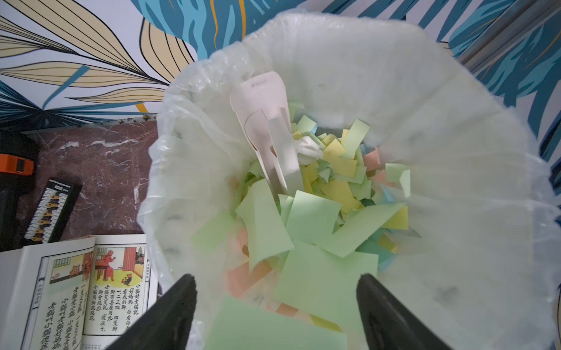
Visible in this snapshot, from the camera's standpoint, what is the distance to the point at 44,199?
1.405 ft

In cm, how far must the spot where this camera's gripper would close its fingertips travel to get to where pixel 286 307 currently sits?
8.4

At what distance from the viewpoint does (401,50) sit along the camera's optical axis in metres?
0.141

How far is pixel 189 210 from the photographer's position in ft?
0.486

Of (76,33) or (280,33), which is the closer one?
(280,33)

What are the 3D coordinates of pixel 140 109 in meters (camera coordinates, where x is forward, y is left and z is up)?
(0.458, 0.315, 0.135)

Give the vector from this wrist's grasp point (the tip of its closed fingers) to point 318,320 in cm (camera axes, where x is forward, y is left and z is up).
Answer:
(4.8, -3.0, -5.1)

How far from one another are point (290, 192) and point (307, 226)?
3.7 centimetres

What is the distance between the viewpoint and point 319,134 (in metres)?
0.264

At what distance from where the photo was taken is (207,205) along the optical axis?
173 mm

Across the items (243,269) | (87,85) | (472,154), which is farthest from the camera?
(87,85)

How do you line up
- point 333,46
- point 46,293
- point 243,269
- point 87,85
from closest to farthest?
1. point 333,46
2. point 243,269
3. point 46,293
4. point 87,85

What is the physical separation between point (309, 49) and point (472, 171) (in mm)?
140

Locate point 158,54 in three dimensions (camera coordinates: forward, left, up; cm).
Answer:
(32.3, 19.3, 17.9)

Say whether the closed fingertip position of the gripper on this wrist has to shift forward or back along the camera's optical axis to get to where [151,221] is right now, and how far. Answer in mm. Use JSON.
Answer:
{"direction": "forward", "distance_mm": 23}

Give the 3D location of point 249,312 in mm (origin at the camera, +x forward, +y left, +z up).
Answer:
(117, 15, -78)

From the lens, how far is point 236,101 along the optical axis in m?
0.160

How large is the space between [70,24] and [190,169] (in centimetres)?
31.0

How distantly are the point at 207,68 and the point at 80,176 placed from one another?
0.520m

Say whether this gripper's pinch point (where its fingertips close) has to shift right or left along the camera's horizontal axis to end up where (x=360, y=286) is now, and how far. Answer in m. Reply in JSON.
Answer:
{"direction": "right", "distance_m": 0.040}

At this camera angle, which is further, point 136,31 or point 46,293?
point 46,293

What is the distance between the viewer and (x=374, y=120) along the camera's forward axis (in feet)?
0.687

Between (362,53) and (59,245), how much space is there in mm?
501

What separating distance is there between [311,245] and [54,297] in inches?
17.52

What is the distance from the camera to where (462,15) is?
29.9cm

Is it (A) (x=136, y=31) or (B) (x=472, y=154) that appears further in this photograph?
(A) (x=136, y=31)

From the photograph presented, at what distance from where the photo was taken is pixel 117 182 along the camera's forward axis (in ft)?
1.448
